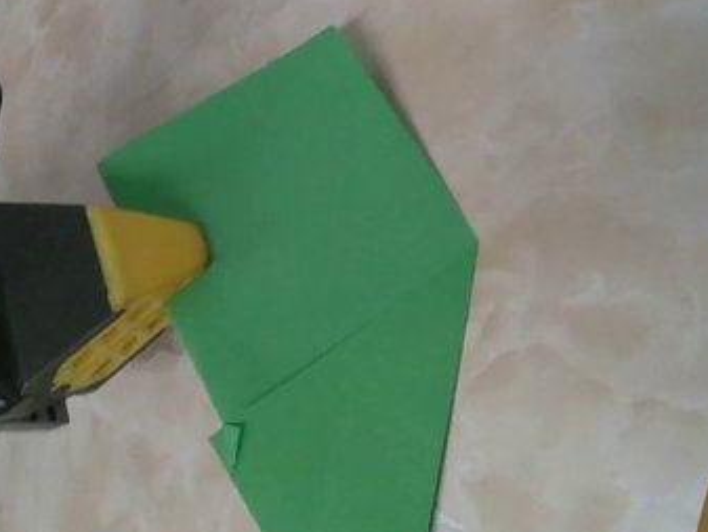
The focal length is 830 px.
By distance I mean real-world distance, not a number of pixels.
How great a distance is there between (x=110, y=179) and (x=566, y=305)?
15.5 centimetres

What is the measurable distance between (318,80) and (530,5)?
73 mm

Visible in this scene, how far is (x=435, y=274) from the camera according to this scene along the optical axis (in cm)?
24.1

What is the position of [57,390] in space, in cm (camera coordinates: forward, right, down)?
(25.6, -9.3, 3.9)

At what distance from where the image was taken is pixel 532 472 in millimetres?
214

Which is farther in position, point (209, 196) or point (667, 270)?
point (209, 196)

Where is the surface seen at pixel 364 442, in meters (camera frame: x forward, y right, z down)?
(0.239, 0.003, 0.050)

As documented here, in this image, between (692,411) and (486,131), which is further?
(486,131)

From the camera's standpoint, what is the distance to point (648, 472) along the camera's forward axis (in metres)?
0.19

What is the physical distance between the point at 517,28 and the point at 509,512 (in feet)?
0.44

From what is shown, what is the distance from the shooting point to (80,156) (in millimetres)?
432

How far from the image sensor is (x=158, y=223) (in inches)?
10.12

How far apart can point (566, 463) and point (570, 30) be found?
115 millimetres

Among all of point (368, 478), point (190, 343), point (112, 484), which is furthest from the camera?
point (112, 484)

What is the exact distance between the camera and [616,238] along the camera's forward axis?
8.20 inches

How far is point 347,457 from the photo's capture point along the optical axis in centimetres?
24.0

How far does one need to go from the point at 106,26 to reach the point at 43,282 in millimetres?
245

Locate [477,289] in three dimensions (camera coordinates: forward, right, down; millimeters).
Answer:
(235, 34, 6)

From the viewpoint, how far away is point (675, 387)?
0.19 metres

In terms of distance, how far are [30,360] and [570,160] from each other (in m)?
0.16

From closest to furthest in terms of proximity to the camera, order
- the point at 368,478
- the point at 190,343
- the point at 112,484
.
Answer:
the point at 368,478 → the point at 190,343 → the point at 112,484

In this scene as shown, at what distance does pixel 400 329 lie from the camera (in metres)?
0.24

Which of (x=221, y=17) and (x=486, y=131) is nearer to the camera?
(x=486, y=131)
